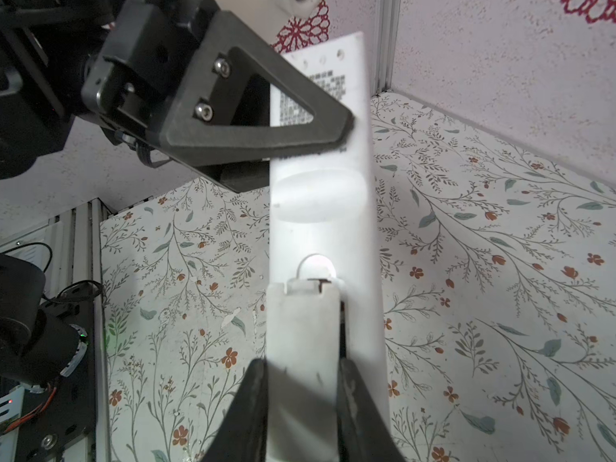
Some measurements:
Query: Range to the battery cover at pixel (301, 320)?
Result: Depth: 9.4 cm.
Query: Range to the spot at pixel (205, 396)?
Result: Depth: 29.3 cm.
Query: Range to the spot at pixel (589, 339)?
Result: Depth: 28.6 cm.
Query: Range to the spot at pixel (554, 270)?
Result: Depth: 33.7 cm.
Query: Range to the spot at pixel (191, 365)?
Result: Depth: 31.4 cm.
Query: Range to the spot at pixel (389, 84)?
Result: Depth: 73.1 cm.
